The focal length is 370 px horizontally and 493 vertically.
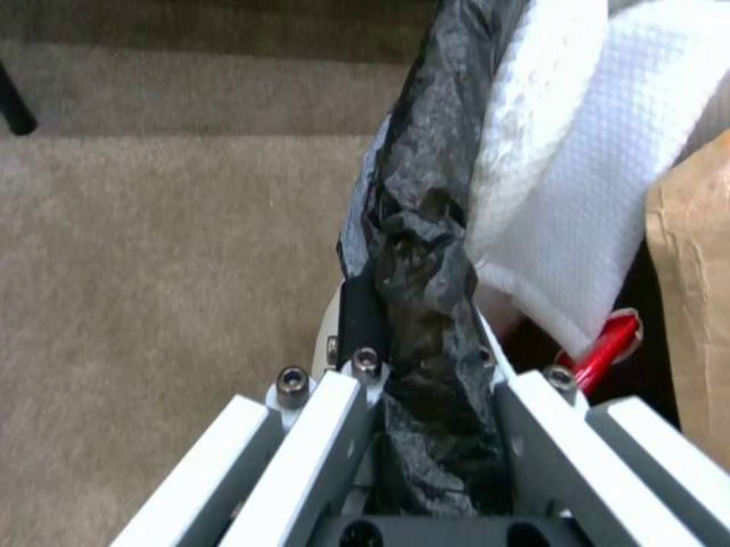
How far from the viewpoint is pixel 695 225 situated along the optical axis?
0.14 m

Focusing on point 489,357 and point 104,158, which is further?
point 104,158

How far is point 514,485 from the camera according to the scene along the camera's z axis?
0.09m

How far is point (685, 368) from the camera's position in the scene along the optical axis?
14.3cm

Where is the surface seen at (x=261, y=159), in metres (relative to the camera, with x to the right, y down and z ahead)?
(-0.141, -0.117, 0.509)

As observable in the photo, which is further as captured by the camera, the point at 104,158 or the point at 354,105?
the point at 354,105

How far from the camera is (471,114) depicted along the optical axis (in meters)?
0.12

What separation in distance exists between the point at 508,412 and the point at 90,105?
0.58m

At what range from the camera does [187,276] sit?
1.393 feet

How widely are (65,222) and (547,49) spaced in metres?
0.49

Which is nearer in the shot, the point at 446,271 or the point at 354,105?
the point at 446,271

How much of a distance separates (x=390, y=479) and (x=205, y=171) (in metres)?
0.46

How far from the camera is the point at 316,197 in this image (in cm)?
51.1

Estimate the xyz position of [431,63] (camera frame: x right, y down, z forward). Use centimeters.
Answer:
(2.2, -5.3, 12.4)

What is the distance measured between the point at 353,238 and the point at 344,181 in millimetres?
408

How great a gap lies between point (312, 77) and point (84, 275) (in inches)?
14.77

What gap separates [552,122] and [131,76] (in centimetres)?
55.9

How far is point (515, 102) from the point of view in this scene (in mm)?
127

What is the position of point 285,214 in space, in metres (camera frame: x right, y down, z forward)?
(-0.104, -0.057, 0.488)

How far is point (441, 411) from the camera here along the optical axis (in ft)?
0.30

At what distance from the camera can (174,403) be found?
0.38 metres

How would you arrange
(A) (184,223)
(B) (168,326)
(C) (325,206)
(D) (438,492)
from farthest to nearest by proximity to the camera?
(C) (325,206)
(A) (184,223)
(B) (168,326)
(D) (438,492)

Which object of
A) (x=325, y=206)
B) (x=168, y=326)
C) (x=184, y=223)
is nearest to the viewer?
(x=168, y=326)
